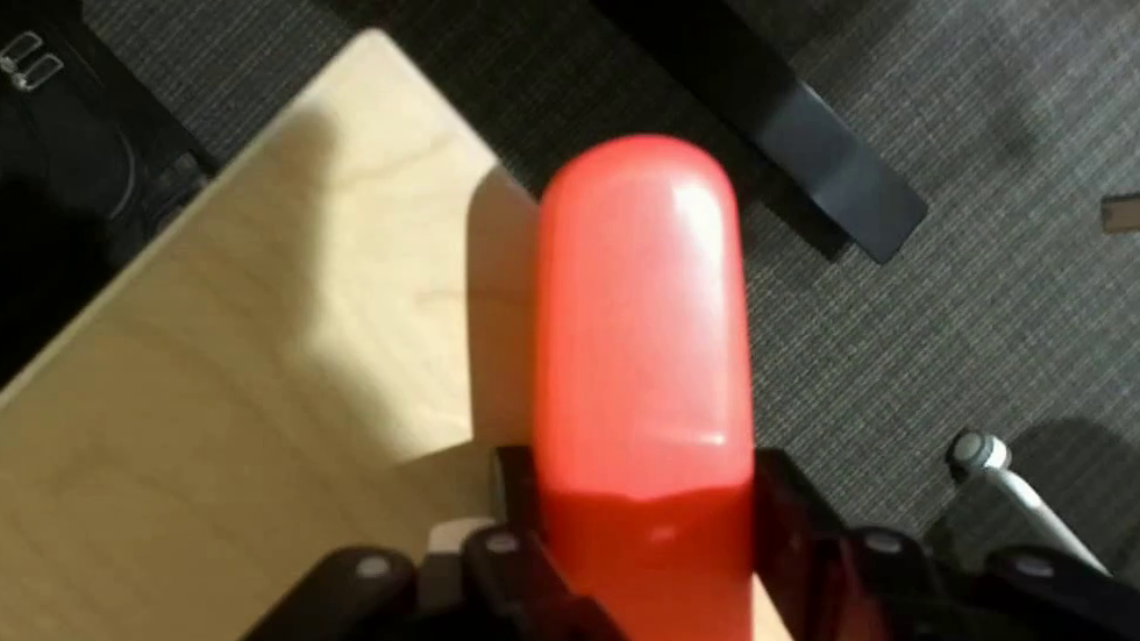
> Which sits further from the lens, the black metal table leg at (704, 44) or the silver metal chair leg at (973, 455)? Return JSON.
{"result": "silver metal chair leg"}
